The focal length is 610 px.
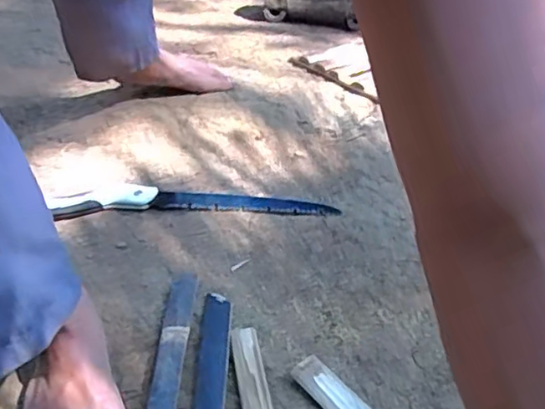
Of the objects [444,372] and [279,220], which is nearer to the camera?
[444,372]

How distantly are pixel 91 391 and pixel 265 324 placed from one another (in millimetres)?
223

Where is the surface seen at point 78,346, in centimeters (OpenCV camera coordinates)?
(-20.3, 15.2, 66.1)

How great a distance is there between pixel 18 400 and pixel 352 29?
1302 millimetres

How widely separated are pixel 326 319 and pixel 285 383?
0.121 m

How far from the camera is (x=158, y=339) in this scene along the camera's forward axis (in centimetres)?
73.8

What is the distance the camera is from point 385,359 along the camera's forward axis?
2.349ft

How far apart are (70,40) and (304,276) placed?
0.551 metres

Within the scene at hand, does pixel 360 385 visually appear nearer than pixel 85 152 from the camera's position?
Yes

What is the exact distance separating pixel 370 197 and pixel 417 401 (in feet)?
1.287

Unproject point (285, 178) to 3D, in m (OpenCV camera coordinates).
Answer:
(0.026, -0.043, 1.056)

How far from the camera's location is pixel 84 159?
108.5cm

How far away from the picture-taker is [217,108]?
4.025ft

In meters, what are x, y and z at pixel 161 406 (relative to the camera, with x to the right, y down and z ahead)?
(-0.117, 0.219, 0.659)

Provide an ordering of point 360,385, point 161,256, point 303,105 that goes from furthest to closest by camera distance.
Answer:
point 303,105
point 161,256
point 360,385

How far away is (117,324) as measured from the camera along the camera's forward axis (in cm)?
76.5

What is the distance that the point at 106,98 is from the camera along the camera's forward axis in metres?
1.250

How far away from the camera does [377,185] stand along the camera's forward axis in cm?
101.2

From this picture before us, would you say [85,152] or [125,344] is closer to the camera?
[125,344]

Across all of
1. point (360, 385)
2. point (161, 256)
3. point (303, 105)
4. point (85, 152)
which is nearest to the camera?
point (360, 385)

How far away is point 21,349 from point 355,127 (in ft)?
2.505

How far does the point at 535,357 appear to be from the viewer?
271 mm

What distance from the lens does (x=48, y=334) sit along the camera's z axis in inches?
24.91
